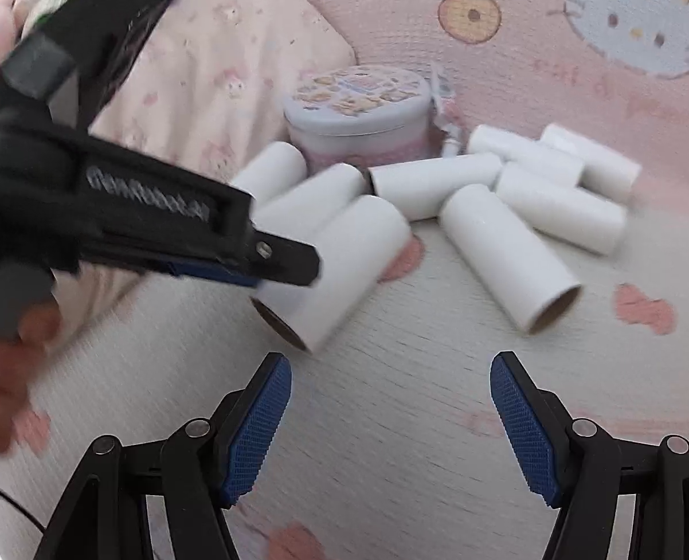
- Depth-wise, which is further back, point column 295, row 143 or point column 527, row 299?
= point column 295, row 143
- If I'm looking through this camera, how far away is point column 245, row 456 in cm?
= 8
- the depth at point column 202, row 216 in cm?
= 11
- From where this photo was taken, how far away is point column 267, row 157 in cm?
= 26
- What's the distance to point column 227, row 109 from the camera position in cm?
= 30
